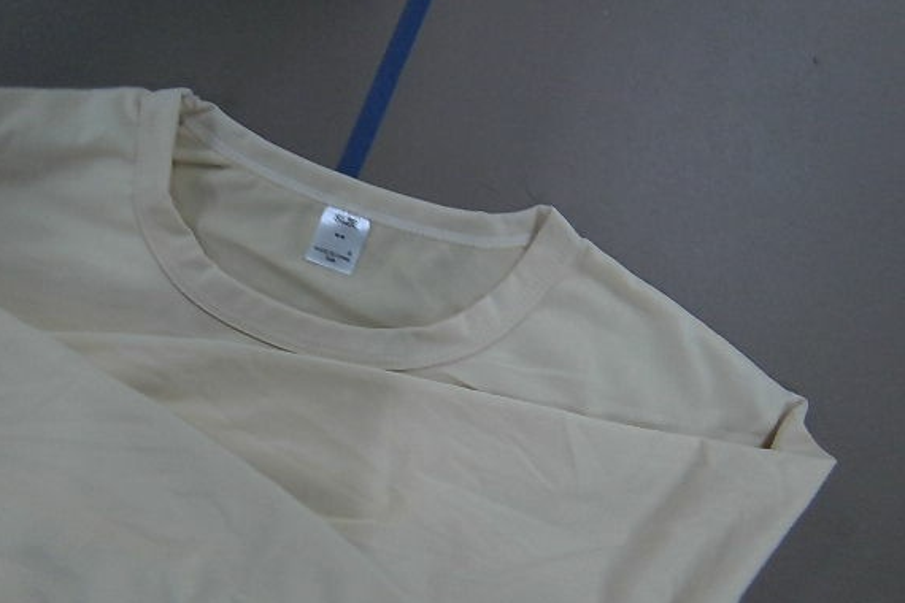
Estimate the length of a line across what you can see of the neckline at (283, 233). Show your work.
Physical size ~ 17.5 cm
Opposite edges: (135, 186), (528, 313)
Apparent size = sqrt((528 - 135)**2 + (313 - 186)**2) = 413 px
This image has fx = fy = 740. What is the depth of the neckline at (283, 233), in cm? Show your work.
Depth = focal length * physical size / apparent size = 740 * 17.5 / 413 = 31.4 cm
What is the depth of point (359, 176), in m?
0.323
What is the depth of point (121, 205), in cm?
31.0
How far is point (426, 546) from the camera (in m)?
0.298
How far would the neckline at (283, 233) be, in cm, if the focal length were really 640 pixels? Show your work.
Depth = focal length * physical size / apparent size = 640 * 17.5 / 413 = 27.1 cm
